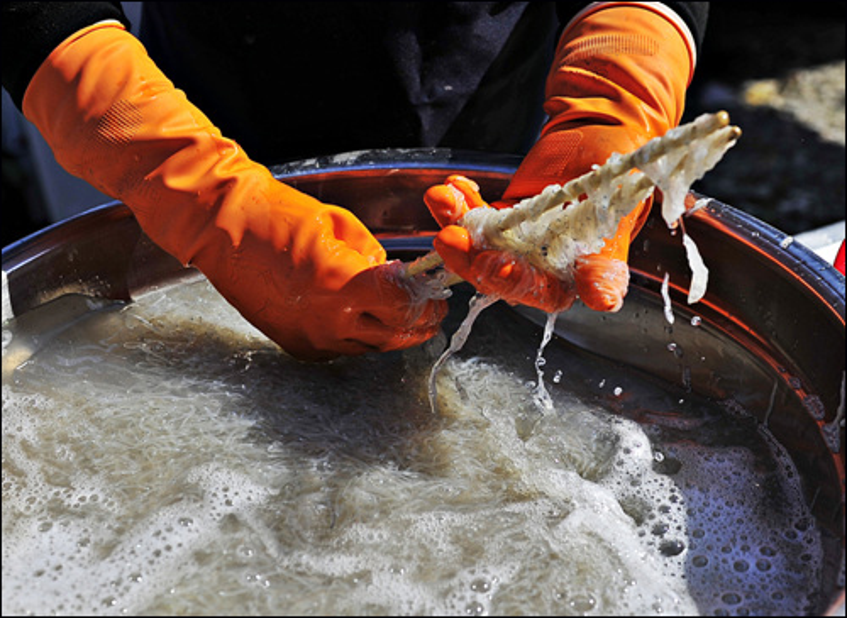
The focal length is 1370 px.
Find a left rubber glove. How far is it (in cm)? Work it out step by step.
Pixel: (221, 205)
Opposite edges: (44, 63), (404, 347)
Span in pixels = sqrt((404 - 44)^2 + (347 - 63)^2) = 459 px
Physical span ≈ 28.0 cm
Depth = focal length * physical span / span in pixels = 1370 * 28.0 / 459 = 83.6 cm
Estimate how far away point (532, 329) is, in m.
0.933
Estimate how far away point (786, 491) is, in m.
0.809
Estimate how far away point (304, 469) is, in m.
0.809
